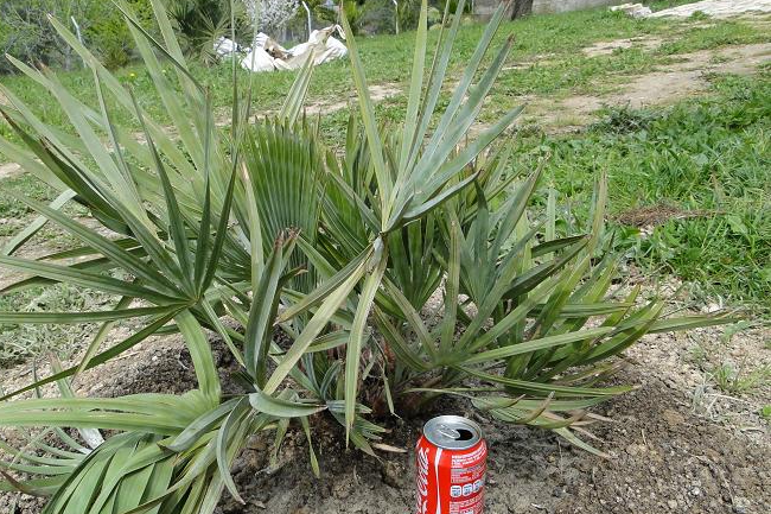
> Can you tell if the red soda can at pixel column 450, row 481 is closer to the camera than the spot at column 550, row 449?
yes
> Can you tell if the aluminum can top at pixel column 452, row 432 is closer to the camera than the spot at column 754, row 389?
yes
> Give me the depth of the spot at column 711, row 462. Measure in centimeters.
roughly 95 cm
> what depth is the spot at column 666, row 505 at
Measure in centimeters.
roughly 90 cm
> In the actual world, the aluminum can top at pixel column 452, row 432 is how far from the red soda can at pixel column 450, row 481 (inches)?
roughly 2 in
